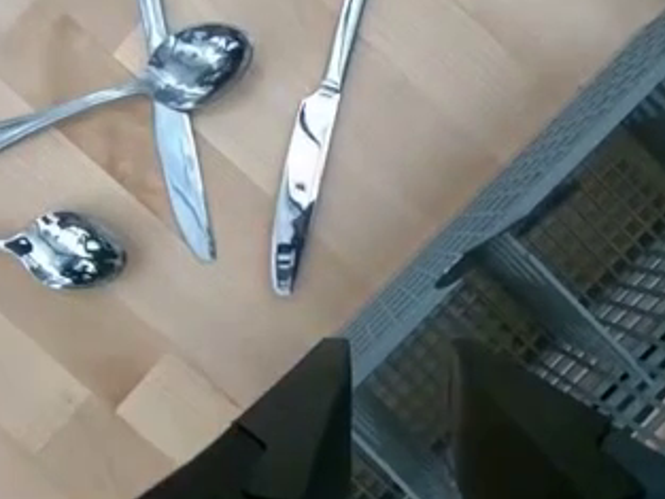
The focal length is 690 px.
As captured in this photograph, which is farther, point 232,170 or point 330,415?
point 232,170

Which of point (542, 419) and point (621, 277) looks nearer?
point (542, 419)

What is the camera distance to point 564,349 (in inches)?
13.71

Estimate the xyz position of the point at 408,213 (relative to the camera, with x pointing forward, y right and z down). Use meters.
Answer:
(0.368, 0.041, -0.019)

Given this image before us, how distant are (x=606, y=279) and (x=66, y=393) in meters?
0.292

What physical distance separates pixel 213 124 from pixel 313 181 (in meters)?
0.060

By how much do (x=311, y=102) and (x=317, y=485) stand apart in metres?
0.311

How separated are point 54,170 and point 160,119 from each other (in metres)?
0.062

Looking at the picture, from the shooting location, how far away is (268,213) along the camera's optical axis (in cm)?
36.6

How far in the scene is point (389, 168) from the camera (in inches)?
14.46

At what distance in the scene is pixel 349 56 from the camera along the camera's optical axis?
0.362m

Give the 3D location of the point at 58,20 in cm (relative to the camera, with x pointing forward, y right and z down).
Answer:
(35.9, -14.2, -11.9)

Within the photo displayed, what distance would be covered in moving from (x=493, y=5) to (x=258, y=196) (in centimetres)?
16.0

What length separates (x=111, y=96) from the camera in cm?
35.6

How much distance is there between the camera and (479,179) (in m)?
0.369

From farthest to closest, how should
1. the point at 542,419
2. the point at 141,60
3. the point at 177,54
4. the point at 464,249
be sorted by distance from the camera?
the point at 141,60, the point at 177,54, the point at 464,249, the point at 542,419

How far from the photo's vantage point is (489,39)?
36.6 centimetres

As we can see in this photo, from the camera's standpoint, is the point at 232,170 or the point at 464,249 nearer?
the point at 464,249

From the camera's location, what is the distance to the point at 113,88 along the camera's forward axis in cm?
35.8

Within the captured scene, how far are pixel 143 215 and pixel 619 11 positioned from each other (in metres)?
0.274

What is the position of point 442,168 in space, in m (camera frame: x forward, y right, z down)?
(0.368, 0.059, -0.043)

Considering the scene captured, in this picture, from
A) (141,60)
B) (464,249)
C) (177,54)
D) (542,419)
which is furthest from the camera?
(141,60)

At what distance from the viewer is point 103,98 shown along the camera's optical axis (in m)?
0.356
